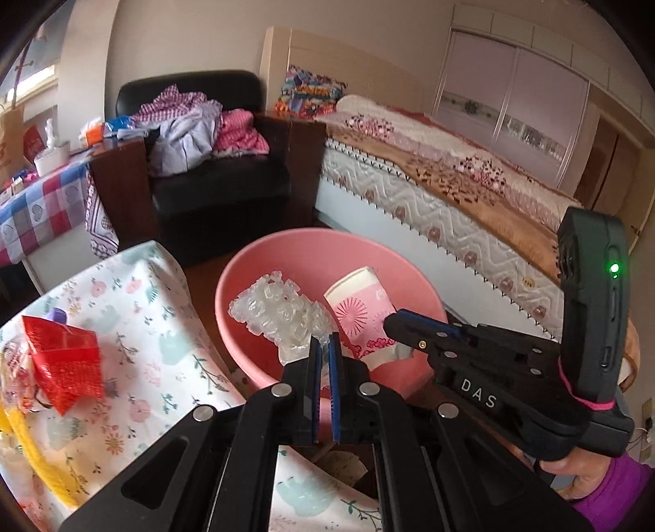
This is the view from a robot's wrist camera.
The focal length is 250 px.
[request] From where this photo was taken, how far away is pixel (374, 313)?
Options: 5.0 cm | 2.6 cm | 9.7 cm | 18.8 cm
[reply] 18.8 cm
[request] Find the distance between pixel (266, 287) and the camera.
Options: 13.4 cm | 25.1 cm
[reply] 13.4 cm
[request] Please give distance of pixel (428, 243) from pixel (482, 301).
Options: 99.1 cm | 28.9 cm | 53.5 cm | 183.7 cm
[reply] 28.9 cm
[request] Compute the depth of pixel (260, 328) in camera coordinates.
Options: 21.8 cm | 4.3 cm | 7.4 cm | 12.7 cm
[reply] 12.7 cm
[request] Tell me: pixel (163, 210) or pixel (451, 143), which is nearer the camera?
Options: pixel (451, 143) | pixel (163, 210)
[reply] pixel (163, 210)
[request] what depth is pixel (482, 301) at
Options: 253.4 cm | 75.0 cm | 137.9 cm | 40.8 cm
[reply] 75.0 cm
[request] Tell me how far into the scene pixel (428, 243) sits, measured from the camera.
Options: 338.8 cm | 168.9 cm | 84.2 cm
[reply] 84.2 cm
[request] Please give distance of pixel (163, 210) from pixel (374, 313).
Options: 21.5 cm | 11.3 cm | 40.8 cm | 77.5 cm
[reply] 77.5 cm
